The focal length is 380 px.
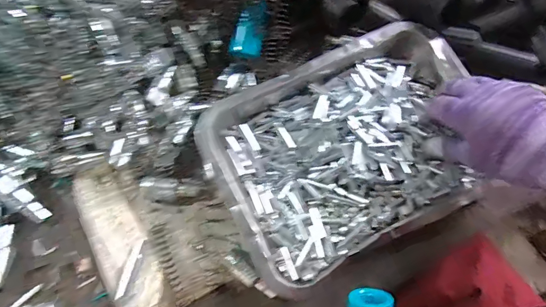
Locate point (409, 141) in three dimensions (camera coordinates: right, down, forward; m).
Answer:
(0.128, -0.011, 0.347)

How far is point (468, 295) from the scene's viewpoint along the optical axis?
428mm

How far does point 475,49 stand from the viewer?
0.370 metres

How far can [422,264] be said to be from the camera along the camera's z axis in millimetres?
448

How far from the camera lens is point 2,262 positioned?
1.144 feet

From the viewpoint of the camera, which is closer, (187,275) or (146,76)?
(187,275)

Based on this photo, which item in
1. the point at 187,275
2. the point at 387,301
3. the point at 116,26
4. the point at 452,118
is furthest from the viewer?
the point at 116,26

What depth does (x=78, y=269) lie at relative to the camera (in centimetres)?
34.8

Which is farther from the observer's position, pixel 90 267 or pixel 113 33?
pixel 113 33

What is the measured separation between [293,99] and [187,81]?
0.123m

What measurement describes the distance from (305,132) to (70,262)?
0.237 metres

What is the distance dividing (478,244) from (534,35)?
24.3 centimetres

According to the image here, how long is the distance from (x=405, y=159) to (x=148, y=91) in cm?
26.5

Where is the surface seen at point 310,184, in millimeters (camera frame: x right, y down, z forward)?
(35, 28, 342)

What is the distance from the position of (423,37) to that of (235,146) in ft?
0.708

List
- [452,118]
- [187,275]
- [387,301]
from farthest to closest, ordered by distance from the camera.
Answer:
[187,275] > [452,118] > [387,301]

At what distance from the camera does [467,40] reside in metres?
0.370

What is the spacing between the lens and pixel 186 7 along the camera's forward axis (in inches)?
15.75

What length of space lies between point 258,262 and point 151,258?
0.330ft

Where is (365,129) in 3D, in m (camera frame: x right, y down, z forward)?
(0.087, -0.023, 0.349)

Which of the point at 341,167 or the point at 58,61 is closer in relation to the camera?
the point at 341,167

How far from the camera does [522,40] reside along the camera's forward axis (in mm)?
392

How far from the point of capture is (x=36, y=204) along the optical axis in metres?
0.366
